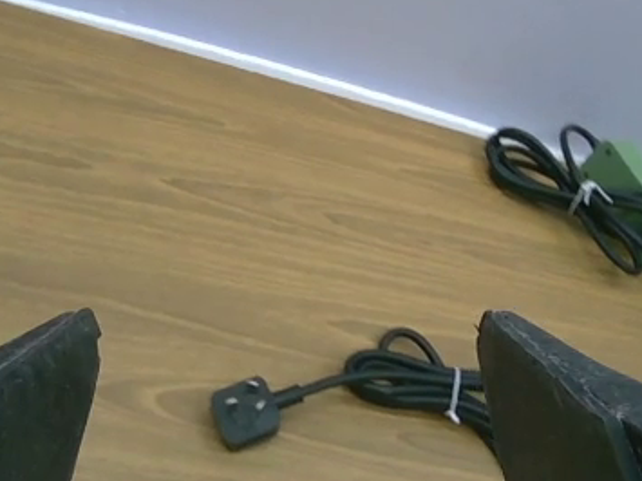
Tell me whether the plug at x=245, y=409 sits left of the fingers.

yes

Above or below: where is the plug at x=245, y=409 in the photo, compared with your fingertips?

Below.

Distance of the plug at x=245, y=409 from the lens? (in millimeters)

402 millimeters.

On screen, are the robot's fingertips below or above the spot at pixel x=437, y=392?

Above.

